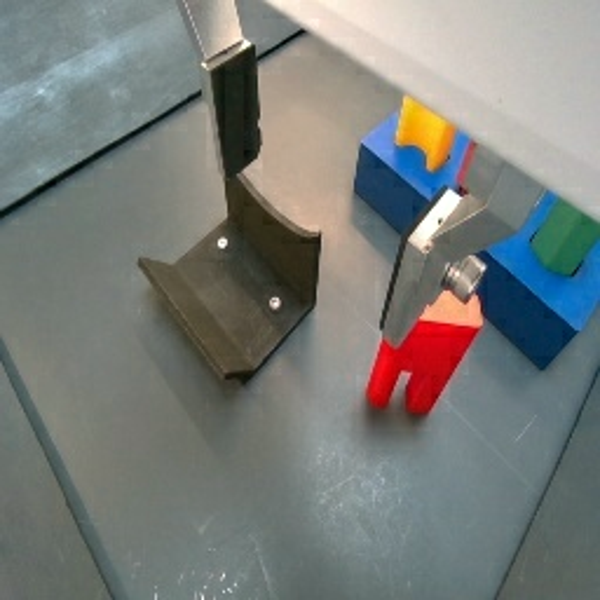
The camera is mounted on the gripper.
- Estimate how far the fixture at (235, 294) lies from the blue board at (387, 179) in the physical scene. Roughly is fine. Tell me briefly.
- Roughly 174 millimeters.
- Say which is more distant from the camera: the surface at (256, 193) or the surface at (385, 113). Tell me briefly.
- The surface at (385, 113) lies farther out.
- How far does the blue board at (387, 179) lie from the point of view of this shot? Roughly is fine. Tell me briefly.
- The blue board at (387, 179) sits about 365 millimeters away.
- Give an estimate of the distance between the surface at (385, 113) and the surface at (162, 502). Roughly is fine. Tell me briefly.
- 425 millimeters or so.
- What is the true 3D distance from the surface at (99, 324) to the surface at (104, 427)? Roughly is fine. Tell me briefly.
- Around 77 millimeters, point to point.
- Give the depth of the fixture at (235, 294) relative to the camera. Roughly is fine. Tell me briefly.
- The camera is 339 millimeters from the fixture at (235, 294).
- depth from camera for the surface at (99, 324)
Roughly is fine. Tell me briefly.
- Depth: 330 millimeters.
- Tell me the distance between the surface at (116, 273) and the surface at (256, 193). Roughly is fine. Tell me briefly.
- Around 153 millimeters, point to point.
